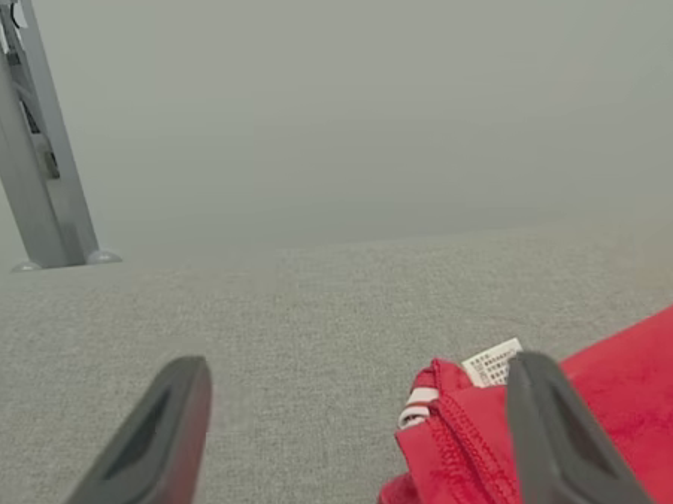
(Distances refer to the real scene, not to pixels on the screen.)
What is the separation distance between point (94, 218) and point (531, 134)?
44.9cm

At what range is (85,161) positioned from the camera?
739 mm

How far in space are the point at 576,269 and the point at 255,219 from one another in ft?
1.362

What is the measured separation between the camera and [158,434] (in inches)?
3.47

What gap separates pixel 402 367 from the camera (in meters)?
0.332

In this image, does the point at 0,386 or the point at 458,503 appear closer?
the point at 458,503

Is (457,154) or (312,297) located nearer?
(312,297)

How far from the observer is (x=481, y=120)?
0.726 metres

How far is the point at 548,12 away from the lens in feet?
2.233

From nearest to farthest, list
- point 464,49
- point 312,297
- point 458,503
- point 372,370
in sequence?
1. point 458,503
2. point 372,370
3. point 312,297
4. point 464,49

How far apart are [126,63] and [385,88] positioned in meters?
0.240

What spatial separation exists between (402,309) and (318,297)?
0.161 ft

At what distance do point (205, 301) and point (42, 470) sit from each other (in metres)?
0.142

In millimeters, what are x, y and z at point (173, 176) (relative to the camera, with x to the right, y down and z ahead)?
(-164, -74, 747)

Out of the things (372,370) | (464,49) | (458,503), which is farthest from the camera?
(464,49)

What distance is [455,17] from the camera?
0.682m

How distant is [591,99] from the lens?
71.8 cm

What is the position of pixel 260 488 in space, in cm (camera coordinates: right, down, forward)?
(-2.9, 8.8, 26.7)

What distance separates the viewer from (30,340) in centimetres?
38.0

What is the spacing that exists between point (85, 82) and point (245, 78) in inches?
5.83

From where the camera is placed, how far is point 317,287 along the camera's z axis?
1.371 ft

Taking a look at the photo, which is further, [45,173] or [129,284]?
[45,173]

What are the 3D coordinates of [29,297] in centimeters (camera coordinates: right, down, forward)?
(-18.1, 2.7, 43.4)
